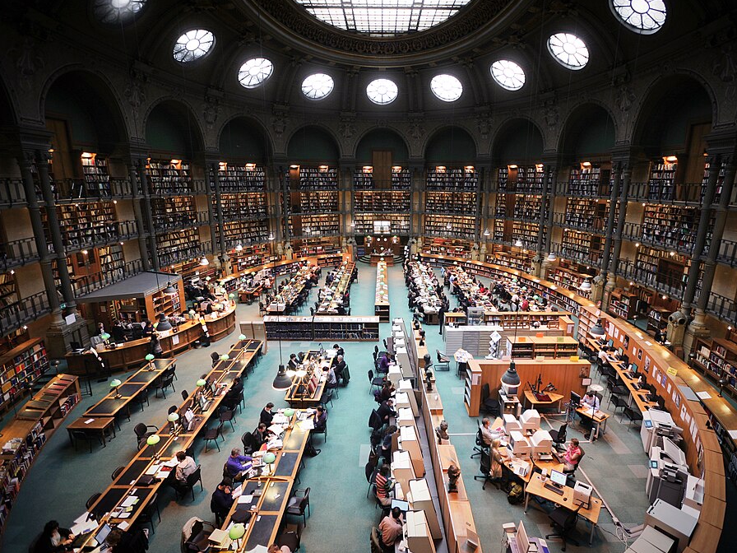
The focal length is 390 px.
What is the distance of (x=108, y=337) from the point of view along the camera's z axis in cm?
1286

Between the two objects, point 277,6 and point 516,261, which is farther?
point 516,261

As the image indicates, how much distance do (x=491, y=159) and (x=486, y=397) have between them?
18.0m

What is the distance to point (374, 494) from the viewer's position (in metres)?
7.63

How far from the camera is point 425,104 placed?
83.0 ft

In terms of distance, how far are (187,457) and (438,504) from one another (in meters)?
4.94

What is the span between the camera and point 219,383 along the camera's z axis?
35.8 ft

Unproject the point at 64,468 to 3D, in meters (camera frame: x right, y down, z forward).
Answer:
(-6.54, 4.15, 8.84)

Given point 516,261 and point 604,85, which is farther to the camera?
point 516,261

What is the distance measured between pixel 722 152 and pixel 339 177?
2091 cm

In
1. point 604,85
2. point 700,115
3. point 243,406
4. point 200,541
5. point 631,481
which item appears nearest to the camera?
point 200,541

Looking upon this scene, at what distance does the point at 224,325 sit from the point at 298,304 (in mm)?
3394

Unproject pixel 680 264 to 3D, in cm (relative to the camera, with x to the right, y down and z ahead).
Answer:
(1165, -44, 1407)

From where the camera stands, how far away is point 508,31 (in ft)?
56.6

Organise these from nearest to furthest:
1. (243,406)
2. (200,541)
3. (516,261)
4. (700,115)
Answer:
1. (200,541)
2. (243,406)
3. (700,115)
4. (516,261)

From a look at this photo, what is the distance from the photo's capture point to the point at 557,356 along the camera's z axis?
1230 cm

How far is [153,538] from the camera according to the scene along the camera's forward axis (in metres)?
7.04

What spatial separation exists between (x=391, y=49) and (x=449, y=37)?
11.2 ft

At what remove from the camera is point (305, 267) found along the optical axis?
80.5ft

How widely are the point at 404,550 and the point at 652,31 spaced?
16.8m

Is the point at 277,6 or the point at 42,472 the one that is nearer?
the point at 42,472

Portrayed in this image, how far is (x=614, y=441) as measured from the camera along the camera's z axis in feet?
30.6

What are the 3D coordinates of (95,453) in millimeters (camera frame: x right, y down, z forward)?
(-6182, 4037, 9282)
